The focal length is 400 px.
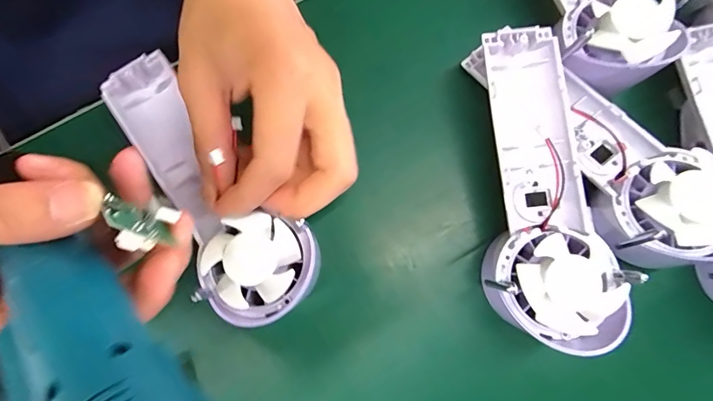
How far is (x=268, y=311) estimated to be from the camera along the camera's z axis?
0.695 ft

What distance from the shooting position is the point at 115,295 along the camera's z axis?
14.1cm

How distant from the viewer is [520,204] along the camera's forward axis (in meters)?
0.228

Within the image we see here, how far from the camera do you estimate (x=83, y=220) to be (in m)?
0.141

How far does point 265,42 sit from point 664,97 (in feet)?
0.851

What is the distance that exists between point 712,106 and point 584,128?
0.084 metres

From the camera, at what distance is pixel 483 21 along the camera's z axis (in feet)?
1.101

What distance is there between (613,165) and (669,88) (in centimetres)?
7.5

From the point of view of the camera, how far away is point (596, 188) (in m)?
0.232

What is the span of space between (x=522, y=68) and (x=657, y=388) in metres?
0.212

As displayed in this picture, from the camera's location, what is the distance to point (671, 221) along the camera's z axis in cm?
20.4

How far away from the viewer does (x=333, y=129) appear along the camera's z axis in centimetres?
18.9

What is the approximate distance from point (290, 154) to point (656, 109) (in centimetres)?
25.3

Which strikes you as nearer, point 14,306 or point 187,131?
point 14,306

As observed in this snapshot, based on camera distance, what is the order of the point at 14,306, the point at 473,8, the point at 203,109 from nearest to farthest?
the point at 14,306 → the point at 203,109 → the point at 473,8

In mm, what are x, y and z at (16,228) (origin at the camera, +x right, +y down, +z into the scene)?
(-116, 9, 134)

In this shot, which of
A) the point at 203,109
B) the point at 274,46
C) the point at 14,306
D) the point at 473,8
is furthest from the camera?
the point at 473,8

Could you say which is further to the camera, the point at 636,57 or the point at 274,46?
the point at 636,57

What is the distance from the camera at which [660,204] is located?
0.208 meters

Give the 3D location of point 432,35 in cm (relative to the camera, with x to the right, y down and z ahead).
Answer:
(7.3, -15.9, 38.2)

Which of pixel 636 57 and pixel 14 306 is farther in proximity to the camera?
pixel 636 57

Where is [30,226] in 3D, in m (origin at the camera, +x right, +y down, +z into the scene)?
(-0.112, 0.009, 0.135)
